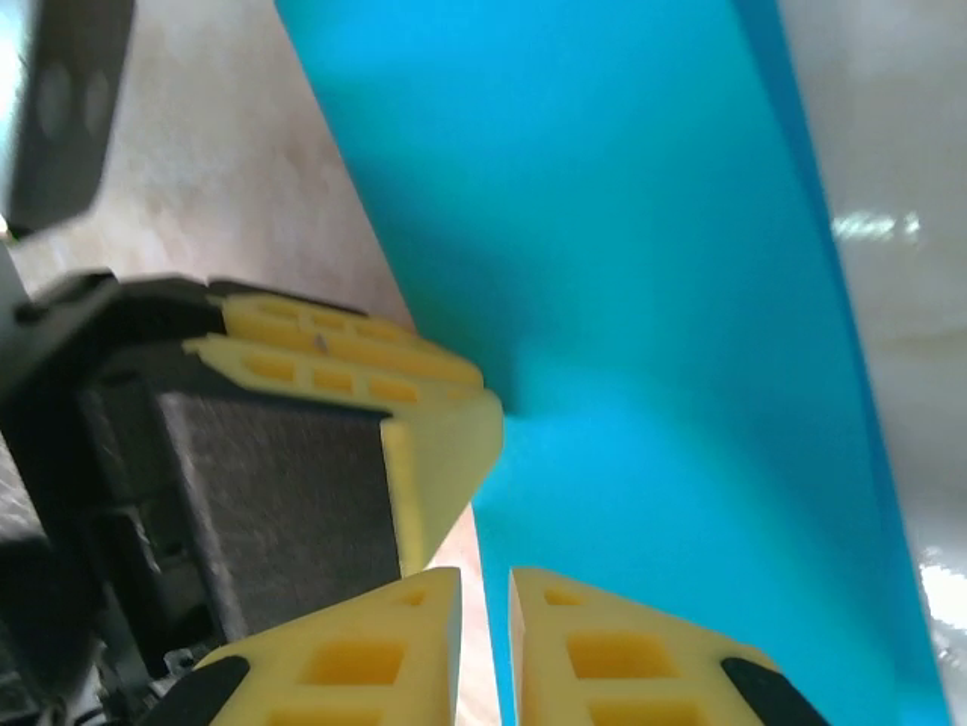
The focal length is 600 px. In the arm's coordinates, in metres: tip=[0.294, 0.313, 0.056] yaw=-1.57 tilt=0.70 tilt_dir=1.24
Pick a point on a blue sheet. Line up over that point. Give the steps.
Blue sheet: at (596, 210)
Spot straight below the gripper: (621, 490)
Offset right in the picture ≈ -0.007 m
Offset up in the picture ≈ 0.059 m
Picture right, in the arm's axes = (cos(yaw), sin(yaw)) = (cos(-1.57), sin(-1.57)) = (0.001, -1.000)
Picture up, in the arm's axes = (-sin(yaw), cos(yaw)) = (1.000, 0.001)
Move = offset right × picture right + offset up × picture up = -0.007 × (0.001, -1.000) + 0.059 × (1.000, 0.001) = (0.059, 0.007) m
New position = tip + move = (0.294, 0.313) + (0.059, 0.007) = (0.353, 0.320) m
Distance to move = √(0.059² + 0.007²) = 0.059 m
Lined up before the move (within 0.02 m)? 0.059 ≥ 0.02, so no
